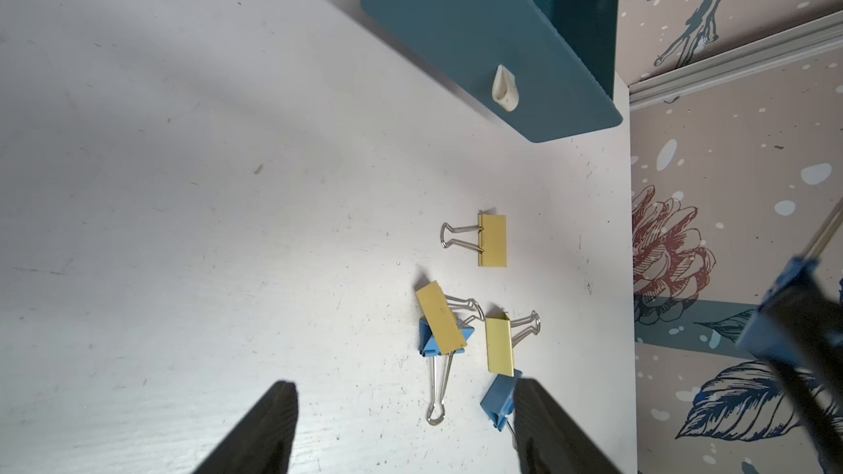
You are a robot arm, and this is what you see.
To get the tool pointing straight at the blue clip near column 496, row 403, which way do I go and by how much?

right by 8.6cm, down by 20.4cm

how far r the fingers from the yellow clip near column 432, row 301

16.9cm

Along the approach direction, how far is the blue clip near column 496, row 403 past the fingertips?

13.2cm

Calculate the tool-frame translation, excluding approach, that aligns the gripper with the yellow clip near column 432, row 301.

right by 2.2cm, down by 9.2cm

